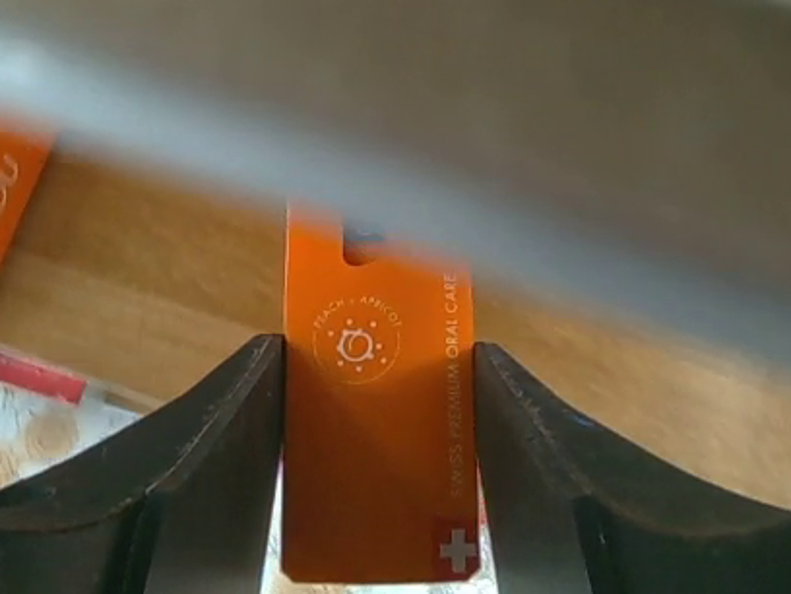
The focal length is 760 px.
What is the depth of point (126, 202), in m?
0.179
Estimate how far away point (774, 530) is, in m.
0.042
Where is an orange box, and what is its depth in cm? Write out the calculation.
Location: (380, 449)
Opposite edges: (379, 233), (379, 581)
Apparent size = 581 - 233 = 348 px
Real size ≈ 6.4 cm
Distance from the camera = focal length · real size / apparent size = 760 · 6.4 / 348 = 14.0 cm
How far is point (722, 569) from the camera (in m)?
0.046
